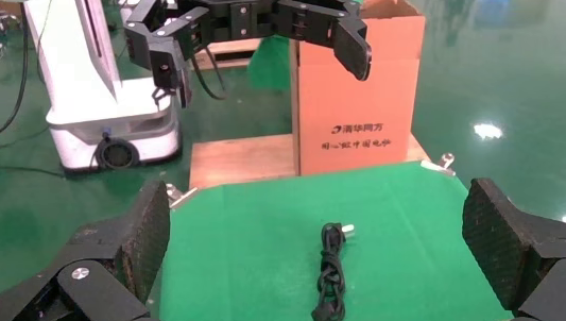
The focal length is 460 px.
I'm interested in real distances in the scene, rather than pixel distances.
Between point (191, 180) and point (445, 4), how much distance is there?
2.908m

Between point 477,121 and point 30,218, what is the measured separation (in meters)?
2.237

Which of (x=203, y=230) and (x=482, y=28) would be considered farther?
(x=482, y=28)

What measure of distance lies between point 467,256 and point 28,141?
259.7 cm

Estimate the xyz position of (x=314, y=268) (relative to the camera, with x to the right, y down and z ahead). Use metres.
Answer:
(0.053, 0.181, 0.773)

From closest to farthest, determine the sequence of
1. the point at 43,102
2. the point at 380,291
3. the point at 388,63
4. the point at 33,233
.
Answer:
the point at 380,291 → the point at 388,63 → the point at 33,233 → the point at 43,102

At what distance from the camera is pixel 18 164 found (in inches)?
97.29

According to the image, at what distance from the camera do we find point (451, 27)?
354.2 centimetres

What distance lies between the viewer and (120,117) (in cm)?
220.0

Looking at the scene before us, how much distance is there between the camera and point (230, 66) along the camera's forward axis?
11.079 feet

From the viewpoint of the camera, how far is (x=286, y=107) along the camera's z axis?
2790 mm

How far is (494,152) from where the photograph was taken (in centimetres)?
219.2

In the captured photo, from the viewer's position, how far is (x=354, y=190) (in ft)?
3.095

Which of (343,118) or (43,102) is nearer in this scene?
(343,118)

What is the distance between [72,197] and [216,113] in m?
0.950

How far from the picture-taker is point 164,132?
2308 millimetres

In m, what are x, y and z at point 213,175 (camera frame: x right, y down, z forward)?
(-0.326, 0.074, 2.196)
